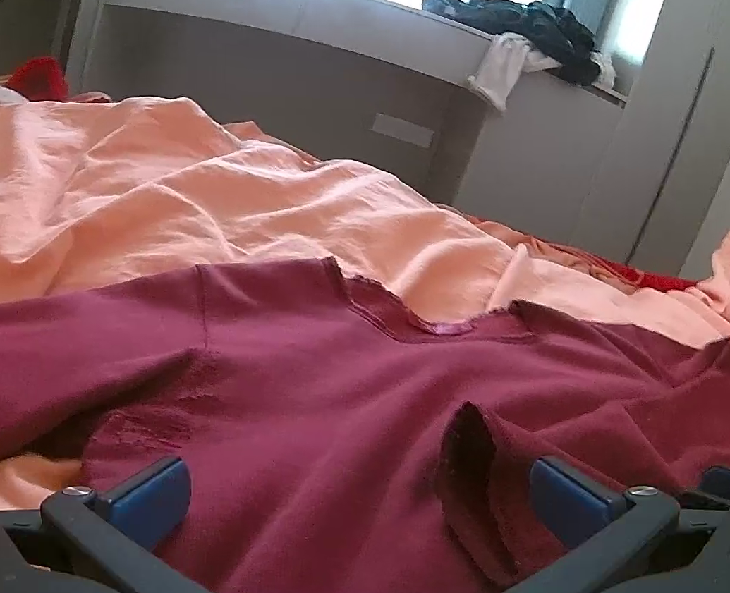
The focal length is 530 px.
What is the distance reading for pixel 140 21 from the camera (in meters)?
1.72

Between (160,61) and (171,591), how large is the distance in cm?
236.8

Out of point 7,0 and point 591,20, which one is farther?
point 591,20

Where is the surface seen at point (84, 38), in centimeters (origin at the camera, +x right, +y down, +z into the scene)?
(-91.1, -86.7, 141.0)

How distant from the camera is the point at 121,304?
1.005ft

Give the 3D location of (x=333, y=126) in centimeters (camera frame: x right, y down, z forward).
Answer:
(-13.1, -72.7, 217.6)

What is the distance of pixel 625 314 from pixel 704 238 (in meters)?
1.64

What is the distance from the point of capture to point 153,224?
42.3 cm

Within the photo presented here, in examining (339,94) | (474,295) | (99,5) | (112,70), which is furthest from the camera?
(339,94)

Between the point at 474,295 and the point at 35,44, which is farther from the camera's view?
the point at 35,44

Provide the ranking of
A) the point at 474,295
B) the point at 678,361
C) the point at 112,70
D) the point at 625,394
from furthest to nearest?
the point at 112,70, the point at 474,295, the point at 678,361, the point at 625,394

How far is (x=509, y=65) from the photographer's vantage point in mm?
1541

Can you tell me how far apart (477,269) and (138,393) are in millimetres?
399

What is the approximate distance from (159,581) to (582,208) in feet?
6.47

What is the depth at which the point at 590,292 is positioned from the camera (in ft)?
2.02

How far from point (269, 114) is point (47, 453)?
2.14 meters

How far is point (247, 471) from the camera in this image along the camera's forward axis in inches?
7.88

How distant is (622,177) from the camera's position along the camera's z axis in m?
1.76

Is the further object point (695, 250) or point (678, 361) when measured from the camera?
point (695, 250)

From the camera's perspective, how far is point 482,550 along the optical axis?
182mm

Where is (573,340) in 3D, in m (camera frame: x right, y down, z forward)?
(0.172, 0.034, 0.414)

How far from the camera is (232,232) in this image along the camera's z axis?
0.48m

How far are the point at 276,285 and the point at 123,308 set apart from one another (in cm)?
11.8
